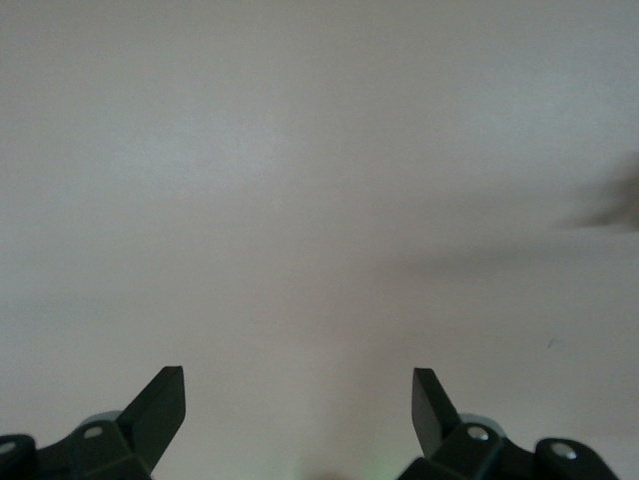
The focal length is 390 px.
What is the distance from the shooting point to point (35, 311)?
658mm

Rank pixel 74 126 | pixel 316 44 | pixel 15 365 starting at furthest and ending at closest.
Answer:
pixel 15 365 → pixel 74 126 → pixel 316 44

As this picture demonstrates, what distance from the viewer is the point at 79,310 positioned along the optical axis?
0.654 m

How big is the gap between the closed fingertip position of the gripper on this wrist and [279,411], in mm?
562

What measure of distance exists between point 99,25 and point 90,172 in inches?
8.51

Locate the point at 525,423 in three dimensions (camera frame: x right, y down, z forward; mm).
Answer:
(346, 305, 654)

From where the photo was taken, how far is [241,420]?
681 millimetres

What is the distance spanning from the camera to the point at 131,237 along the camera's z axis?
0.625m

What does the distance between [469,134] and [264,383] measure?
0.521 metres

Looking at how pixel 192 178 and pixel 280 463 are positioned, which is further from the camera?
pixel 280 463

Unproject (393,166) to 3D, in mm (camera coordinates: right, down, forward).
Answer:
(108, -117, 584)

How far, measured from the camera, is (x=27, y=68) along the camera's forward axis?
0.581 meters

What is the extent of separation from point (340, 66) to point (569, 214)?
1.345 ft

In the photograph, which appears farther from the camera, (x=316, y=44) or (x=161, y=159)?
(x=161, y=159)

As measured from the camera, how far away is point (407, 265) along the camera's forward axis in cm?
61.3

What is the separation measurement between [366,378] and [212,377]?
266 millimetres

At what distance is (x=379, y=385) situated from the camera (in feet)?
2.147

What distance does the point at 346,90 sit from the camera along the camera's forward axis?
0.566 m

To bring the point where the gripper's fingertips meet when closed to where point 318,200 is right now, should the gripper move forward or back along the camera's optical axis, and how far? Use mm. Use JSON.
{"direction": "forward", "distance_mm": 435}

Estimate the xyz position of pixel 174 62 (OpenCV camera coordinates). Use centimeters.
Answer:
(-22.0, -27.0, 57.0)

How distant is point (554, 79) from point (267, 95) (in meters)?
0.416

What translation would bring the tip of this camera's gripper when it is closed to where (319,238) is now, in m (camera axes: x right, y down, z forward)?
(0.005, -0.071, 0.447)

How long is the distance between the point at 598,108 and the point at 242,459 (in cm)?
81.2

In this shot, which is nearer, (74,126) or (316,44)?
(316,44)

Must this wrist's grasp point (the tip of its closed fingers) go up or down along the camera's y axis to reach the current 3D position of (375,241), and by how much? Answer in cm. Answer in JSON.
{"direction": "up", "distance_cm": 6.7}

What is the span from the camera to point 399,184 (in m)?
0.589

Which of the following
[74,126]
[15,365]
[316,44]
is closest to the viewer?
[316,44]
